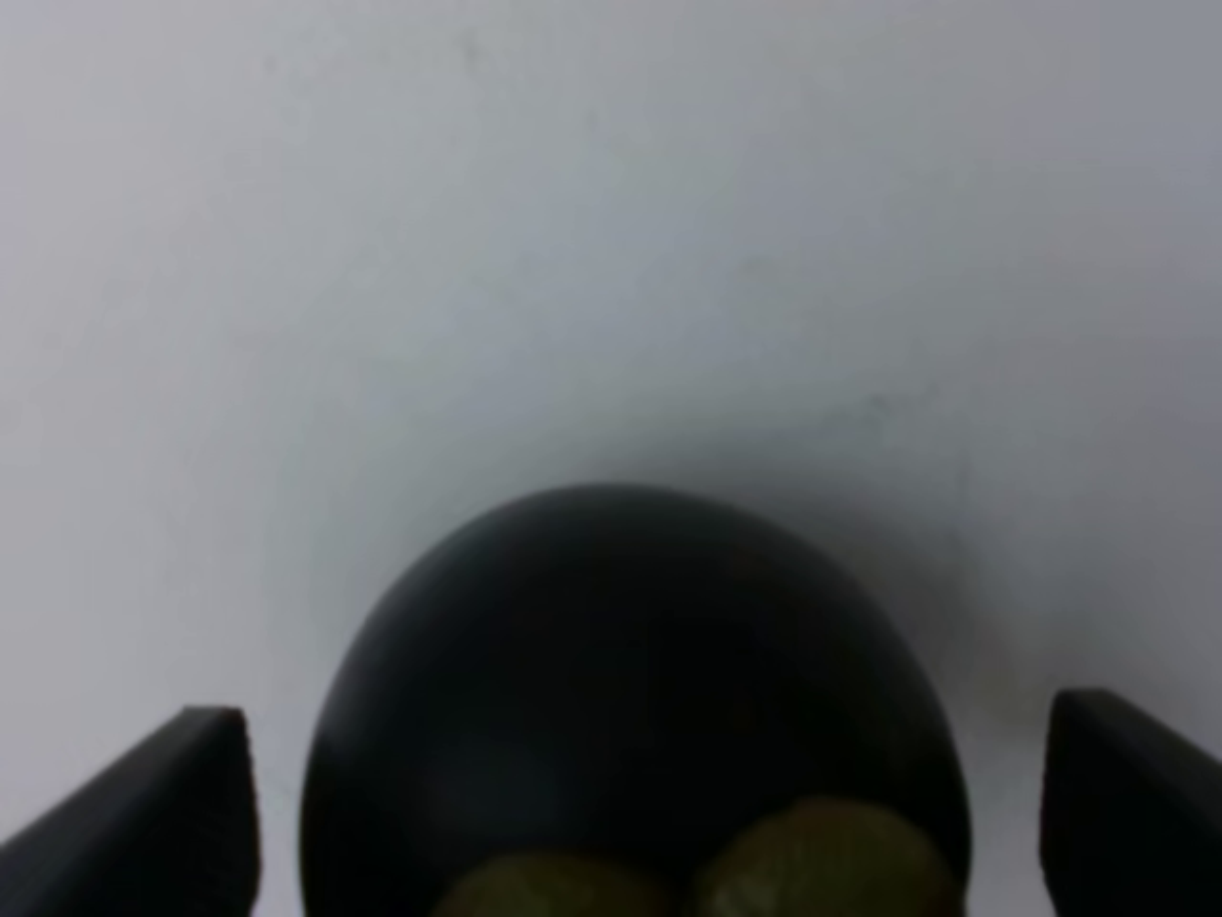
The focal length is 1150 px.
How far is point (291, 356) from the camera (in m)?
0.139
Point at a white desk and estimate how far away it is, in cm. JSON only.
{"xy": [573, 228], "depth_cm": 13.1}
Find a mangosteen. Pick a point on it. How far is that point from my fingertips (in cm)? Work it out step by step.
Where the fingertips would meet: at (654, 764), depth ≈ 12.0 cm
Mangosteen: at (631, 667), depth ≈ 9.2 cm
Forward = object depth - fingertip depth = 9.2 - 12.0 = -2.8 cm
Right of the fingertips ≈ -0.3 cm
Down from the fingertips ≈ -1.5 cm
Straight-line distance = √(forward² + right² + down²) = √((-2.8)² + (-0.3)² + (-1.5)²) = 3.2 cm
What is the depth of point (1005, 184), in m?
0.123
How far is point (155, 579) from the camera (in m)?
0.147
